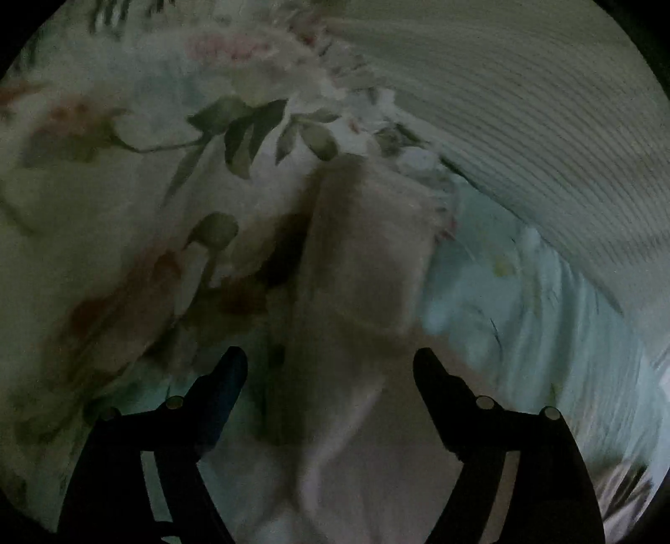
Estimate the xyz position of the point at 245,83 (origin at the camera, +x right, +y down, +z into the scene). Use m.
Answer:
(-0.044, -0.102, 0.100)

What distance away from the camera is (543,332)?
0.153m

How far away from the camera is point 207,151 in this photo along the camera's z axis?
9.4 cm

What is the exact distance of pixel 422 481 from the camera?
103mm

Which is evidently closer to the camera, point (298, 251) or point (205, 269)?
point (205, 269)

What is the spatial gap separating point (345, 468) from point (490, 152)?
0.872ft

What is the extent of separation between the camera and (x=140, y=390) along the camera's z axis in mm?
102

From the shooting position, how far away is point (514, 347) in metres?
0.146

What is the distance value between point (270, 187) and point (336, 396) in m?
0.099

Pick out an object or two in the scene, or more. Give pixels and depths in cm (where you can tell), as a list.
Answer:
- unfolded sleeve (364,247)
- floral quilt (126,168): 7.3 cm

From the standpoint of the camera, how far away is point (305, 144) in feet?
0.390

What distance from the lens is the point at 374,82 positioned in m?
0.187

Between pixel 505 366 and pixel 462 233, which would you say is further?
pixel 462 233

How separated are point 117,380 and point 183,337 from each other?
4.9 cm

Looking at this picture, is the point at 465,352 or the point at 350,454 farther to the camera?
the point at 465,352

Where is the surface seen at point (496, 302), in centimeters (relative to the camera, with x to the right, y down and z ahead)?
(12.0, 1.6, 15.9)

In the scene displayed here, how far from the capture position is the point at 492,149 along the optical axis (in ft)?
0.591

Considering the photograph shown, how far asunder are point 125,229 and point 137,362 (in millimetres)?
70
